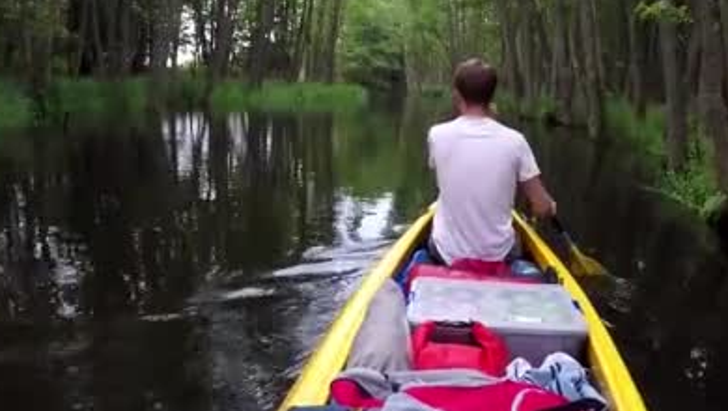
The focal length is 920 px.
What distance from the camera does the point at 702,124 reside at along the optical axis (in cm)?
1358

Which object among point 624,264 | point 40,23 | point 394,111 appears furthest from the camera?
point 394,111

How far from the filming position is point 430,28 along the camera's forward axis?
6884cm

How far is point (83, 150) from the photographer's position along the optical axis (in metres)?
19.1

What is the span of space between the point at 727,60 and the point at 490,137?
7527 millimetres

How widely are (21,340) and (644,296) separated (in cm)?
509

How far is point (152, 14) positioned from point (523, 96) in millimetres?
17177

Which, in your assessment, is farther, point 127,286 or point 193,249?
point 193,249

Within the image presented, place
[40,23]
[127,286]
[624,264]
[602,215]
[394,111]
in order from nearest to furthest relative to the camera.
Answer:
[127,286], [624,264], [602,215], [40,23], [394,111]

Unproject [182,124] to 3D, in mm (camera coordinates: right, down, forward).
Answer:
(-5638, -2514, 28257)

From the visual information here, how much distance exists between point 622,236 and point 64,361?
6897 millimetres

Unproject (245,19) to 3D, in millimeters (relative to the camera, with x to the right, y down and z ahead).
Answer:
(-6846, -10721, 52709)

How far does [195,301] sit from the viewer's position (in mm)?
7414

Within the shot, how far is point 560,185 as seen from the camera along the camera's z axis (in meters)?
14.8

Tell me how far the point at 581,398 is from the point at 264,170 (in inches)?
527

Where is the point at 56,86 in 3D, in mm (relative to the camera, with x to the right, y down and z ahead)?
(-9238, -3565, 27304)

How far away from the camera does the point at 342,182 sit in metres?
15.1

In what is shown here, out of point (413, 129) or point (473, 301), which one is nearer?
point (473, 301)

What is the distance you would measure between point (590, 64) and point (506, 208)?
19.1 meters

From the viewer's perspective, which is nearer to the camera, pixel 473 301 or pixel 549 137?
pixel 473 301

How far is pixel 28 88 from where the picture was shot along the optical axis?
25303 mm

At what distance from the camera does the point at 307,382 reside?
3.50 metres

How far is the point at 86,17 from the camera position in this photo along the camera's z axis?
34495 mm
